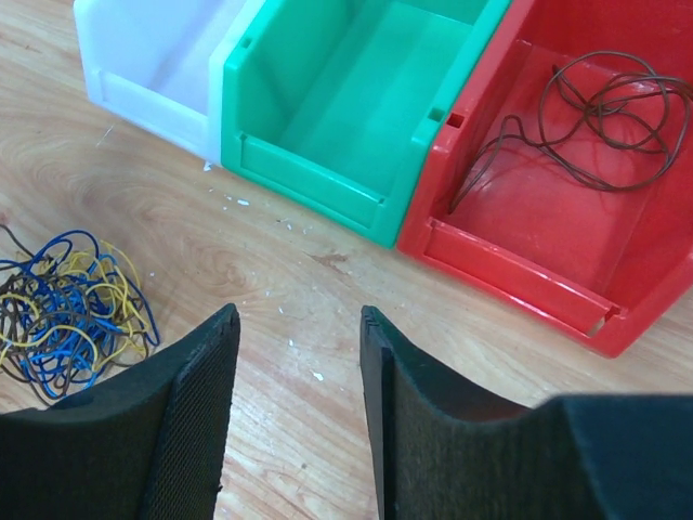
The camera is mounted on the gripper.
Estimate the distance between the camera and the point at column 2, row 446. Use cm.

4.1 cm.

I'd like the distance from the camera to the point at column 482, row 159. Use cm.

29.2 cm.

Looking at this photo, what's the depth of the point at column 118, row 288, in cm?

28.7 cm.

Less than 60 cm from the camera: is that where the point at column 551, row 187 is?

Yes.

Are the camera and the point at column 326, row 94 less than 40 cm apart?

Yes.

how about the point at column 14, row 170, is it farther than 16 cm from the camera

Yes.

So how far away from us is the point at column 86, row 184 in this picture, in cm?

33.7 cm.

